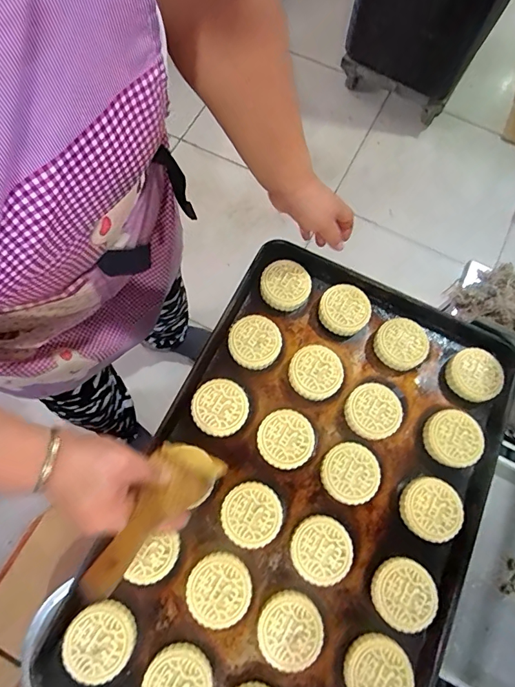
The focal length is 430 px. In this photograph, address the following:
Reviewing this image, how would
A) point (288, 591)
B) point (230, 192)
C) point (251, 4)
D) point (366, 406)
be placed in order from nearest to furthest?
point (251, 4) < point (288, 591) < point (366, 406) < point (230, 192)

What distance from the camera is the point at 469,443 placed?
54.5cm

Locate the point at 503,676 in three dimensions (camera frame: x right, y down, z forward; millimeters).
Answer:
(294, 397, 518)

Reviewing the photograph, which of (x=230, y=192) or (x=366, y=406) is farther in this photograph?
(x=230, y=192)

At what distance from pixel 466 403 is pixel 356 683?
14.03 inches

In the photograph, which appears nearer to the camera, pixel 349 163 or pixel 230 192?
pixel 230 192

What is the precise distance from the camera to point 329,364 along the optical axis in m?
0.57

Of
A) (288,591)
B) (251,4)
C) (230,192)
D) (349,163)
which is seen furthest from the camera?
(349,163)

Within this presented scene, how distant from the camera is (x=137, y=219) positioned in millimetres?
485

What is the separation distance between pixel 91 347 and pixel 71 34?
1.605ft

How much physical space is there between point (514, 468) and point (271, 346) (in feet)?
1.21

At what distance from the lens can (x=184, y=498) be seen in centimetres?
44.3

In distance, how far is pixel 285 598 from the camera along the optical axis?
49.3 cm

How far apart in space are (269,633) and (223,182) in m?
1.31

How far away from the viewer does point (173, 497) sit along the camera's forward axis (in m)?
0.44

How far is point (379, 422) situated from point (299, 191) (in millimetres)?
307

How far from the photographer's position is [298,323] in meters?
0.61

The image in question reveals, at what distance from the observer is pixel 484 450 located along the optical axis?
1.801ft

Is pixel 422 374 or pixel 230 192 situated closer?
pixel 422 374

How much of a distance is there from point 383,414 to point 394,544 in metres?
0.16

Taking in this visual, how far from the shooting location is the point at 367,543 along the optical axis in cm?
53.2

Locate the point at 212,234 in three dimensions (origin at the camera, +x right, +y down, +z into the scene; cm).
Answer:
(-15.2, -36.8, 143.1)

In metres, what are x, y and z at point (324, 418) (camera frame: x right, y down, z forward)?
(0.091, 0.100, 0.576)
